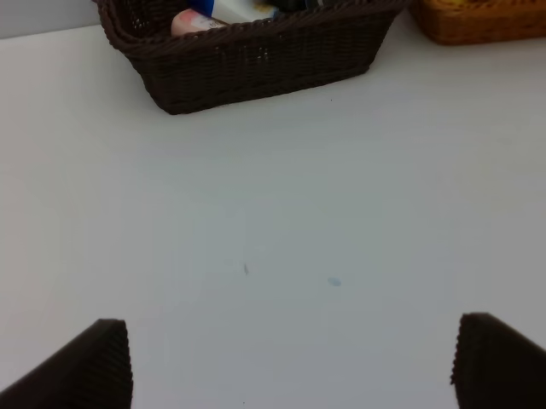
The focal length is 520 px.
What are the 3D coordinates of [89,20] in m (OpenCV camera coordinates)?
(-0.218, -0.217, 0.624)

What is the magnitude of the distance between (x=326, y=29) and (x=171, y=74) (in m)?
0.151

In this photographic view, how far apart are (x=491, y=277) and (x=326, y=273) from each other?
13.5 cm

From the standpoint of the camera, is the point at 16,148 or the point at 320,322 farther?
the point at 16,148

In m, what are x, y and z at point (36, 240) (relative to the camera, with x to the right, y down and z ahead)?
(-0.200, 0.033, 0.444)

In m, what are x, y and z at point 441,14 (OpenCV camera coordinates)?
(0.185, -0.206, 0.572)

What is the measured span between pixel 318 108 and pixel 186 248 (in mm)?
211

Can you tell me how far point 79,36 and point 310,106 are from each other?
11.33 inches

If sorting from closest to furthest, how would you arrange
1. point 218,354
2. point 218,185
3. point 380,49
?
point 218,354
point 218,185
point 380,49

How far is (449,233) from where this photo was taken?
45.4cm

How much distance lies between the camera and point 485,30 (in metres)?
0.586

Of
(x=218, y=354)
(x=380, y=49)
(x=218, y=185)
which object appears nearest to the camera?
(x=218, y=354)

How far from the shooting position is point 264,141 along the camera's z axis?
0.517 meters

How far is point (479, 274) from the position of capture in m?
0.429

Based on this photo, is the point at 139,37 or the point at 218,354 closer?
the point at 218,354

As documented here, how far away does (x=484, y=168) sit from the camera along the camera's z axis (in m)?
0.498

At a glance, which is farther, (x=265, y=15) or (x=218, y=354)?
(x=265, y=15)

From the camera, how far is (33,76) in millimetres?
568

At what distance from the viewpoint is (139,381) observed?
0.373 metres

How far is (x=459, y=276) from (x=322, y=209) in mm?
127

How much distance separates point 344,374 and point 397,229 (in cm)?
13.9

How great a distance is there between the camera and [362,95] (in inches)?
21.92

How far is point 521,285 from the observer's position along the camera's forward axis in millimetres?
423
